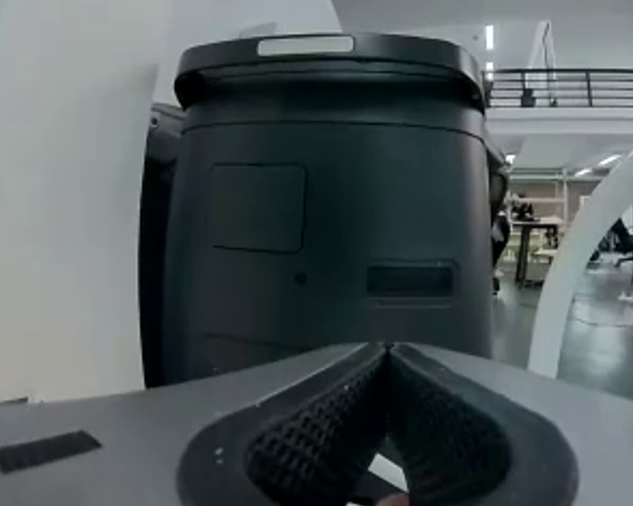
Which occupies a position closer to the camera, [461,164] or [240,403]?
[240,403]

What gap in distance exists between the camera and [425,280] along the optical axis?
1.378 feet

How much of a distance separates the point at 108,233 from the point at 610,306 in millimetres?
3410

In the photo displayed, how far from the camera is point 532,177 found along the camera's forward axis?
197.20 inches

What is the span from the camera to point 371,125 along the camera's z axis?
1.347 ft

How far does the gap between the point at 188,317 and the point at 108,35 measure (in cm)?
42.1

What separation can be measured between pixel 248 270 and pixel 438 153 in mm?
310

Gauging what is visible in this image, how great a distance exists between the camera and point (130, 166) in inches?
17.33

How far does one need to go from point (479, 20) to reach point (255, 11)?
448.8 centimetres

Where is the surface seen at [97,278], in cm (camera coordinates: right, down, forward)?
(-29.3, 4.3, 42.0)

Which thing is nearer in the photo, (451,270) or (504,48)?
(451,270)

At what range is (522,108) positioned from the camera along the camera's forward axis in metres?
4.230

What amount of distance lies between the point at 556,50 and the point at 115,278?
21.312 ft

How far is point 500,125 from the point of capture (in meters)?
4.429

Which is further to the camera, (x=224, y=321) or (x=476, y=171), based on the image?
(x=224, y=321)

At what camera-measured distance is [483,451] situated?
67 millimetres

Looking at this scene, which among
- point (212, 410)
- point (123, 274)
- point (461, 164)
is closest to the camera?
point (212, 410)

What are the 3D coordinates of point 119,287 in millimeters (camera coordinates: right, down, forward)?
(-278, 55, 451)

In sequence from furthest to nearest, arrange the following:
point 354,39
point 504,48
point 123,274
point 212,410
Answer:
point 504,48
point 123,274
point 354,39
point 212,410

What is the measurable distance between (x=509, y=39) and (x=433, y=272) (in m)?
6.349

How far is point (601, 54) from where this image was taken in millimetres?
3403

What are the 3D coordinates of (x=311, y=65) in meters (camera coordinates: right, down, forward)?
(-0.015, -0.240, 0.379)

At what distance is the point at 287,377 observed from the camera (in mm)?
93
